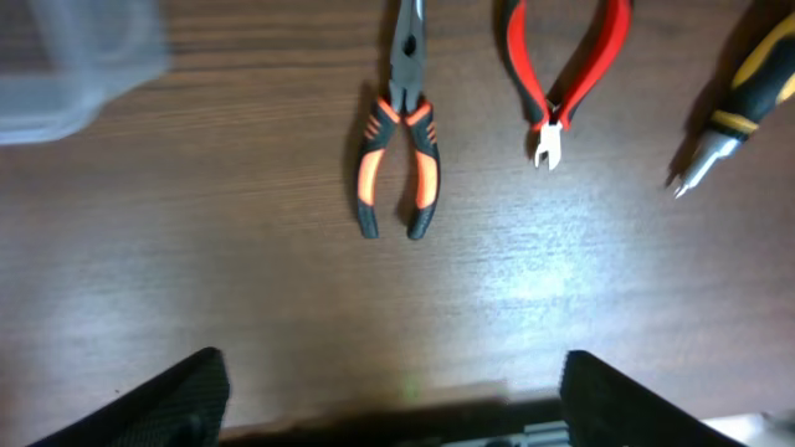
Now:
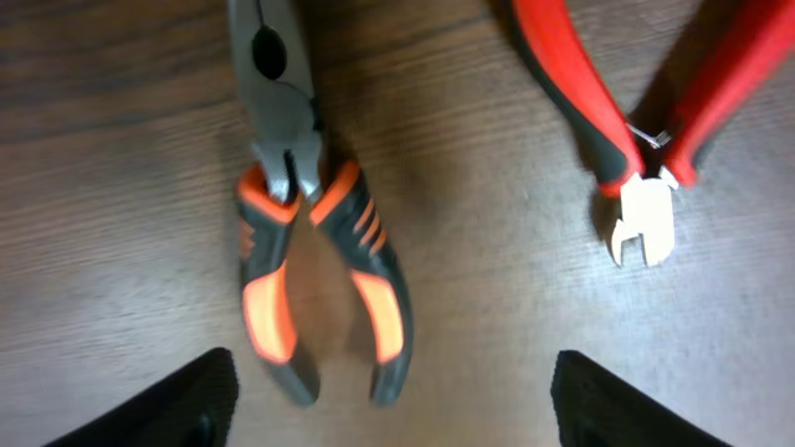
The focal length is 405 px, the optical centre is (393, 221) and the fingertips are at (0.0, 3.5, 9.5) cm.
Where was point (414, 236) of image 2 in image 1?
[445, 145]
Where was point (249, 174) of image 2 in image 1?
[382, 95]
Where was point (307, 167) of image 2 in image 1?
[412, 97]
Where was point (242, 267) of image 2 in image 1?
[363, 146]
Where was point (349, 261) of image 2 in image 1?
[419, 147]
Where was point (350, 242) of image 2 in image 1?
[423, 136]
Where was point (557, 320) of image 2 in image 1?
[506, 203]
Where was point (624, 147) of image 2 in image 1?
[543, 107]
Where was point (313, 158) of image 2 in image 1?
[416, 93]
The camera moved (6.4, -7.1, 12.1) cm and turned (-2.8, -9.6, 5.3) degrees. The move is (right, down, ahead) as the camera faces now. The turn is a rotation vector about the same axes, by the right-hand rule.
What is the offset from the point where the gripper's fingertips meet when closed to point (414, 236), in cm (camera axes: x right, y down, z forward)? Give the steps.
Same point in image 1: (445, 145)
Lens distortion: small
With the camera's turn undone = (445, 145) rotated by (2.8, 9.6, -5.3) degrees = (508, 113)
Parallax in y = 113 - 236 = -123 px
Pixels from centre = 113 - 221 = -108 px
Depth = (focal length * move down - pixels from centre * move ahead) / parallax = (405 * (-7.1) - (-108) * 12.1) / (-123) = (-2875.5 - (-1306.8)) / (-123) = -1568.7 / (-123) = 12.8 cm
Right of the camera = (x - centre x) * depth / focal length = (414 - 393) * 12.8 / 405 = 0.7 cm
Down from the camera = (y - centre y) * depth / focal length = (236 - 221) * 12.8 / 405 = 0.5 cm
From the fingertips = (right, down, depth) - fingertips = (0.7, 0.5, 12.8) - (0.0, 3.5, 9.5) = (0.7, -3.0, 3.3) cm
Between the fingers? no
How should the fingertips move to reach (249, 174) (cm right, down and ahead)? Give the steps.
Same point in image 1: (382, 95)
Lens distortion: small
With the camera's turn undone = (382, 95) rotated by (2.8, 9.6, -5.3) degrees = (438, 70)
Parallax in x = 438 - 249 = 189 px
Pixels from centre = 438 - 393 = 45 px
Depth = (focal length * move right - pixels from centre * move ahead) / parallax = (405 * 6.4 - 45 * 12.1) / 189 = (2592 - 544.5) / 189 = 2047.5 / 189 = 10.8 cm
Right of the camera = (x - centre x) * depth / focal length = (249 - 393) * 10.8 / 405 = -3.8 cm
Down from the camera = (y - centre y) * depth / focal length = (174 - 221) * 10.8 / 405 = -1.3 cm
From the fingertips = (right, down, depth) - fingertips = (-3.8, -1.3, 10.8) - (0.0, 3.5, 9.5) = (-3.8, -4.8, 1.3) cm
Between the fingers? no
